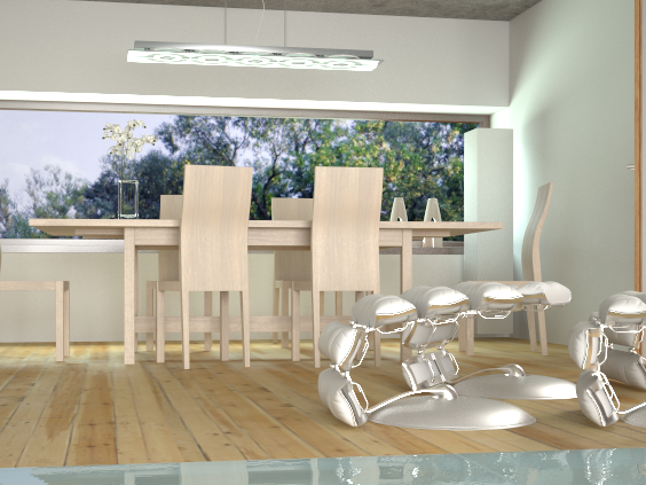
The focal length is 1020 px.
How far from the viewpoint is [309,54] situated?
5986 mm

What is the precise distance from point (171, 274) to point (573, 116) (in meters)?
2.89

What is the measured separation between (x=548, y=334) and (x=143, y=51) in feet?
11.4

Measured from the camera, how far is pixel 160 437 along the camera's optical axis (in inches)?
112

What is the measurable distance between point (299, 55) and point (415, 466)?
4020mm

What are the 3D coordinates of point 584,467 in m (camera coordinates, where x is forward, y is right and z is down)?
(2.42, 0.62, 0.53)

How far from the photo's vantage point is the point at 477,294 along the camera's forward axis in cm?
311

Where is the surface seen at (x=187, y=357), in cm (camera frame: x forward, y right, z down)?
(502, -68, 57)

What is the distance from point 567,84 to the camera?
700 cm

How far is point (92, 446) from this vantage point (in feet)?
8.77

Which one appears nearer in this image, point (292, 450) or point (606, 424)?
point (292, 450)

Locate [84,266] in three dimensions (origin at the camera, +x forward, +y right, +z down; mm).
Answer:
(7246, -1719, 173)

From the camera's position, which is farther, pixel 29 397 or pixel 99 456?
pixel 29 397

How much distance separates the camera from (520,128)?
7.76 metres

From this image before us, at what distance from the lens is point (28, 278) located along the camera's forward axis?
7.16 m

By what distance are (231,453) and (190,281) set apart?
255 cm

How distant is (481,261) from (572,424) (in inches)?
171

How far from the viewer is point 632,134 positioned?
6143 millimetres

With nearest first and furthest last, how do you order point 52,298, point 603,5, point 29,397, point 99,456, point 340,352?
point 99,456
point 340,352
point 29,397
point 603,5
point 52,298

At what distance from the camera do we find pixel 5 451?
259cm

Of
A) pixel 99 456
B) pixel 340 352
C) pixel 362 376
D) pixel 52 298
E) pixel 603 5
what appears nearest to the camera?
pixel 99 456

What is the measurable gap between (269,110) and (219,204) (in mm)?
2989

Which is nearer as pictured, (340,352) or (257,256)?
(340,352)
